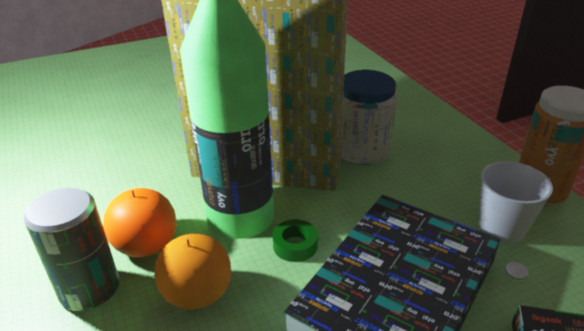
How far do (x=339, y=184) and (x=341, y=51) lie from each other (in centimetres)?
20.7

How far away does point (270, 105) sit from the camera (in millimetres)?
660

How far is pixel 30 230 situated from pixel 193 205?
0.771 feet

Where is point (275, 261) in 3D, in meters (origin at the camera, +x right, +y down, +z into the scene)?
(-0.019, 0.113, 0.615)

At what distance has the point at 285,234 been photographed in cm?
63.7

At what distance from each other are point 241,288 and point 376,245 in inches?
6.29

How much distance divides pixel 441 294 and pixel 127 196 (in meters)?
0.362

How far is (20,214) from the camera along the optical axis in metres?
0.693

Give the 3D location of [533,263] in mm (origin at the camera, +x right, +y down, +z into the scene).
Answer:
(286, 116, 602)

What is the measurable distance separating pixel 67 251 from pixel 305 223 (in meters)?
0.269

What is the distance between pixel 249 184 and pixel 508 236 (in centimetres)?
31.9

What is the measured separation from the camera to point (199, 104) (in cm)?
54.7

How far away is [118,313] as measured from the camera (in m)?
0.557

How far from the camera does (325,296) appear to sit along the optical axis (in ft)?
1.720

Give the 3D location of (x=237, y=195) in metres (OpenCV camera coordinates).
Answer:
(-0.063, 0.035, 0.607)

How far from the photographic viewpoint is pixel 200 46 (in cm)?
51.3

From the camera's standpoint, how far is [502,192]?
25.92 inches

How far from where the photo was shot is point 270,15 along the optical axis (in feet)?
1.942
